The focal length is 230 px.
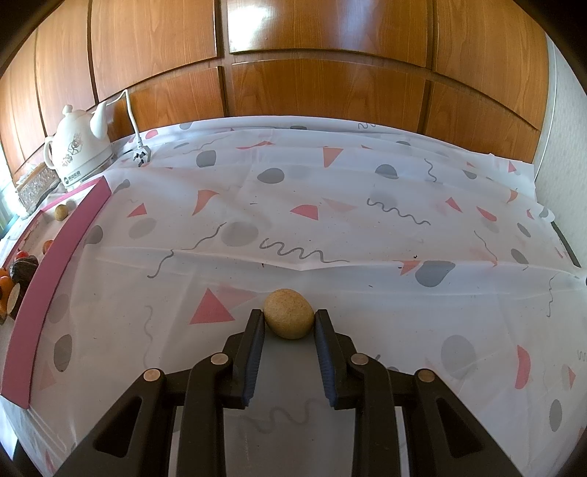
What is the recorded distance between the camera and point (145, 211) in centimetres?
20.5

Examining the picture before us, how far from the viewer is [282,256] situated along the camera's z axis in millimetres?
161

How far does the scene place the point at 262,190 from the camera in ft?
0.74

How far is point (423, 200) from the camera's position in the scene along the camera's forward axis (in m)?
0.21

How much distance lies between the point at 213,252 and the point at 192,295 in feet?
0.13

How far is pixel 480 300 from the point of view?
0.12 metres

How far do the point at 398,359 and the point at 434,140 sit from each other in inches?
16.78

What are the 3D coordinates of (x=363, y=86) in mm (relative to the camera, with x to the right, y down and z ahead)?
(135, -305, 304)

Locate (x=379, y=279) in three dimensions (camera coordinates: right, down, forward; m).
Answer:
(0.059, 0.015, 0.137)

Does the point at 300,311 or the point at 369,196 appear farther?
the point at 369,196

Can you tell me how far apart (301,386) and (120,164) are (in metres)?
0.48

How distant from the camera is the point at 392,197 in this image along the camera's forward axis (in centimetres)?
21.5

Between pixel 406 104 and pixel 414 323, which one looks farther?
pixel 406 104

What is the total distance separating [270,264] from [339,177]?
0.14m

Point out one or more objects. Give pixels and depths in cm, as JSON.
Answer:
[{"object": "small tan round fruit", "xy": [288, 313], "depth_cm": 11.1}, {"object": "patterned tablecloth", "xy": [330, 206], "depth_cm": 20.5}]

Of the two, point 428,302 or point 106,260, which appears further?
point 106,260

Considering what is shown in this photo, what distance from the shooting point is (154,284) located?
14.0 centimetres

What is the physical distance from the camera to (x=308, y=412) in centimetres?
8.7
